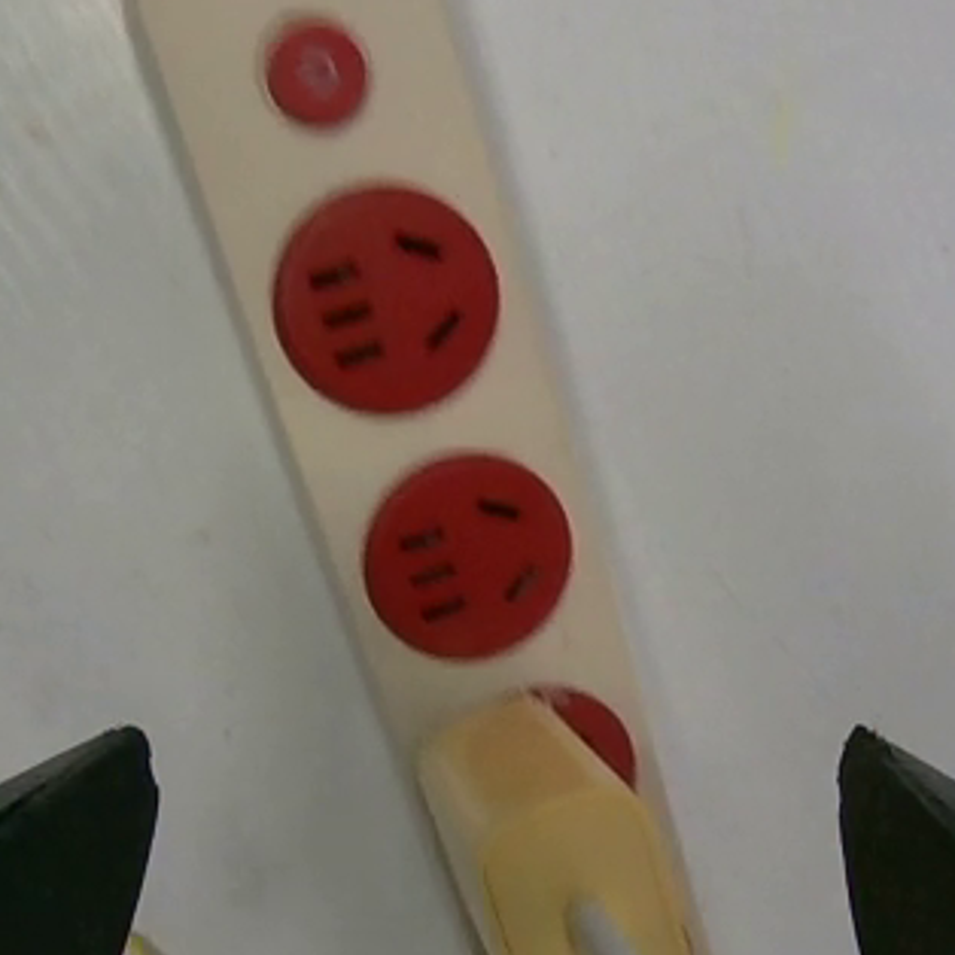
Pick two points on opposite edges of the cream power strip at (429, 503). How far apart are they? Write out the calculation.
True size ~ 4.6 cm
Edges: (316, 539), (575, 458)
Size in the image = sqrt((575 - 316)**2 + (539 - 458)**2) = 271 px
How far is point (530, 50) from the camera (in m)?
0.216
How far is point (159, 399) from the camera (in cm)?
21.3
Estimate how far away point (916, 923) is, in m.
0.117
